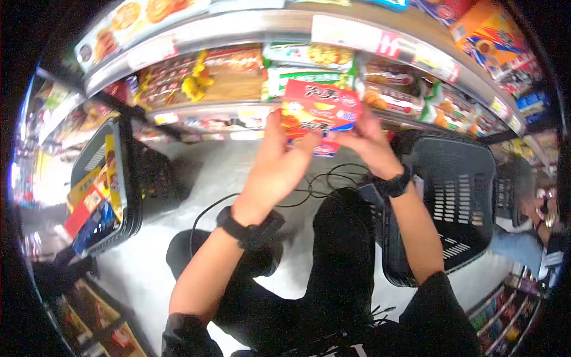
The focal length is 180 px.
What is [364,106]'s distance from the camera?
287 mm

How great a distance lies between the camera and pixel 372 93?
0.365m

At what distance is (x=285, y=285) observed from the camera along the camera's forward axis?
2.476ft

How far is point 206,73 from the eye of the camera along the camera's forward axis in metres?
0.386

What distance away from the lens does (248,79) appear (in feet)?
1.334

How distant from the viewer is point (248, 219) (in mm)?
204

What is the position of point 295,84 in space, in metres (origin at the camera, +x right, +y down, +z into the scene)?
(0.004, -0.143, 0.243)

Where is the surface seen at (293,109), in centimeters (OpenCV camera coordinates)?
(0.1, -10.7, 25.5)

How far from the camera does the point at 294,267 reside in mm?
751

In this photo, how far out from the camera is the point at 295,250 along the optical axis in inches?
29.56

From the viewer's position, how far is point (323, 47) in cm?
28.8

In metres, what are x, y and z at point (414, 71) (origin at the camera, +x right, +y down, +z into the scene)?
(0.347, -0.313, 0.362)
